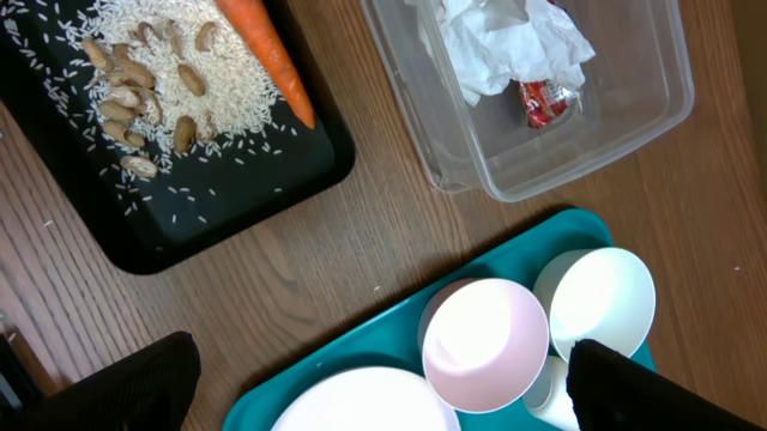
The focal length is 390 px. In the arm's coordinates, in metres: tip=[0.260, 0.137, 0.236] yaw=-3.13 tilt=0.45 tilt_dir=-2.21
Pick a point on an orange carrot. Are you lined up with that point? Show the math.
Orange carrot: pixel (265, 46)
Where the gripper would land: (302, 226)
Error right in the picture ≈ -0.027 m
Error up in the picture ≈ 0.136 m
Picture right, in the arm's axes = (cos(yaw), sin(yaw)) = (cos(-3.13), sin(-3.13)) = (-1.000, -0.012)
Picture up, in the arm's axes = (-sin(yaw), cos(yaw)) = (0.012, -1.000)
Move = error right × picture right + error up × picture up = -0.027 × (-1.000, -0.012) + 0.136 × (0.012, -1.000) = (0.029, -0.136) m
Target = tip + move = (0.260, 0.137) + (0.029, -0.136) = (0.289, 0.001) m
Distance to move = √(0.029² + (-0.136)²) = 0.139 m
Lined up (within 0.02 m)? 0.139 ≥ 0.02, so no
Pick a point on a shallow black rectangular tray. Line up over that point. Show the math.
Shallow black rectangular tray: pixel (148, 241)
Where the gripper would land: (302, 226)
Error right in the picture ≈ -0.117 m
Error up in the picture ≈ -0.009 m
Picture right, in the arm's axes = (cos(yaw), sin(yaw)) = (cos(-3.13), sin(-3.13)) = (-1.000, -0.012)
Picture up, in the arm's axes = (-sin(yaw), cos(yaw)) = (0.012, -1.000)
Move = error right × picture right + error up × picture up = -0.117 × (-1.000, -0.012) + (-0.009) × (0.012, -1.000) = (0.117, 0.010) m
Target = tip + move = (0.260, 0.137) + (0.117, 0.010) = (0.377, 0.147) m
Distance to move = √(0.117² + 0.010²) = 0.117 m
Lined up before the move (within 0.02 m)? 0.117 ≥ 0.02, so no
